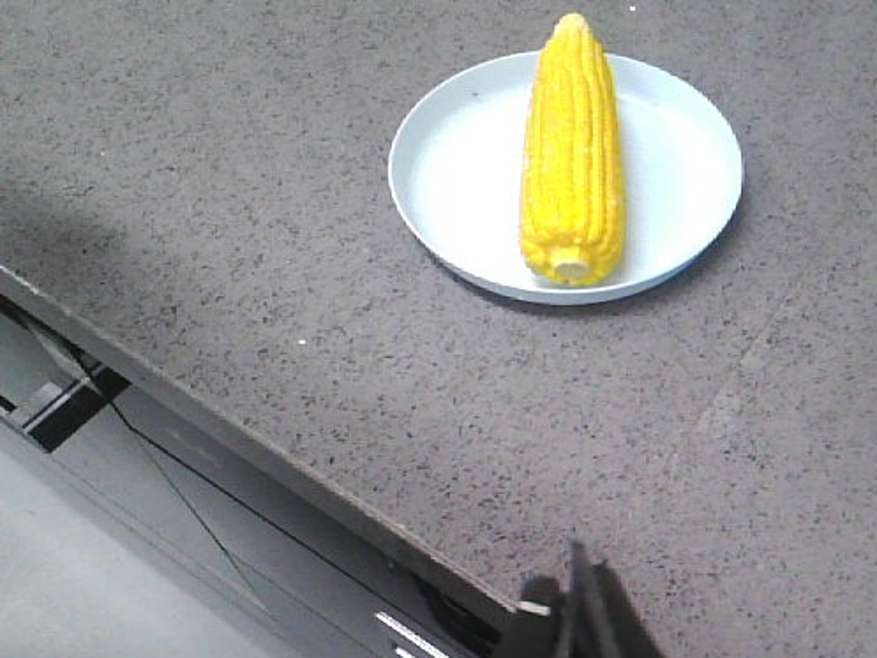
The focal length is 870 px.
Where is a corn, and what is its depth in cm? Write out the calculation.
Position in the image: (574, 210)
Endpoints: (524, 150), (620, 150)
Span in the image = 620 - 524 = 96 px
Actual span ≈ 4.7 cm
Depth = focal length * actual span / span in the image = 870 * 4.7 / 96 = 42.6 cm
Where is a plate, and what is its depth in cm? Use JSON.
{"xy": [461, 140], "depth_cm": 48.5}
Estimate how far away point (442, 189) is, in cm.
46.4
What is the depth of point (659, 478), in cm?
37.3
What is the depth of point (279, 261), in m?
0.439
